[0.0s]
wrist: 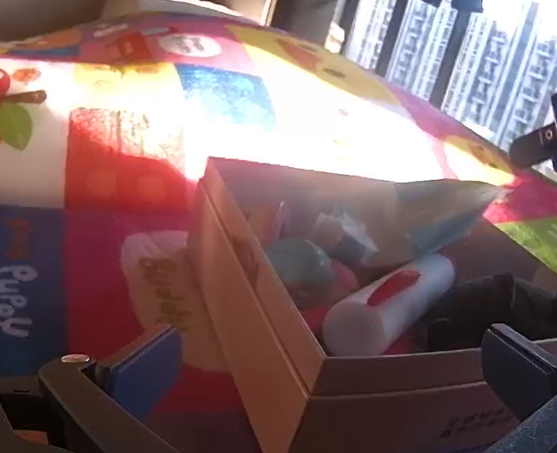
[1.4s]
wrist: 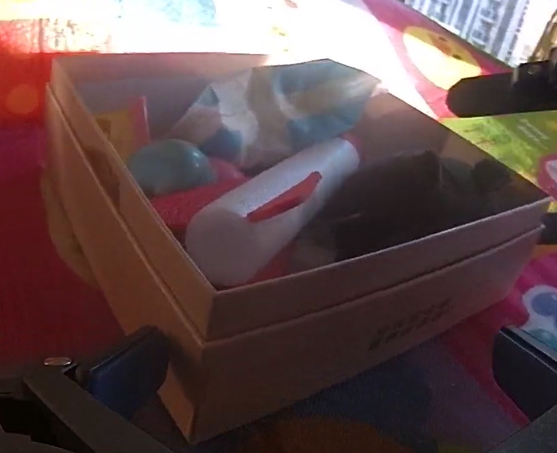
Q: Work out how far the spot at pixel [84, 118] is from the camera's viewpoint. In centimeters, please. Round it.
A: 19
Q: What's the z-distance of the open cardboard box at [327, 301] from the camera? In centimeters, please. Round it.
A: 15
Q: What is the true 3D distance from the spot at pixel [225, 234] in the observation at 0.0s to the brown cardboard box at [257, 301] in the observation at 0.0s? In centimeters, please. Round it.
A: 6
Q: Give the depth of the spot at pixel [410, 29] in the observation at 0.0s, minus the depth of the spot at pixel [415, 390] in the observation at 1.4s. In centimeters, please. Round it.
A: 304
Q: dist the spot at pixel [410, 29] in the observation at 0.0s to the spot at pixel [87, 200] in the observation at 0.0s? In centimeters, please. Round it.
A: 333
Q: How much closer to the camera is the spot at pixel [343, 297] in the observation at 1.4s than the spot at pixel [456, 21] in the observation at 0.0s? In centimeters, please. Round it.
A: 262
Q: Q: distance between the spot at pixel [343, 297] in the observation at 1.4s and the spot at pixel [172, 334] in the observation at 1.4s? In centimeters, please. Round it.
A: 5
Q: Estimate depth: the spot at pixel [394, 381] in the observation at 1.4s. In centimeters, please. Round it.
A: 20
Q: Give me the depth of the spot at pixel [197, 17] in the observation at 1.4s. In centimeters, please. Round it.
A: 40
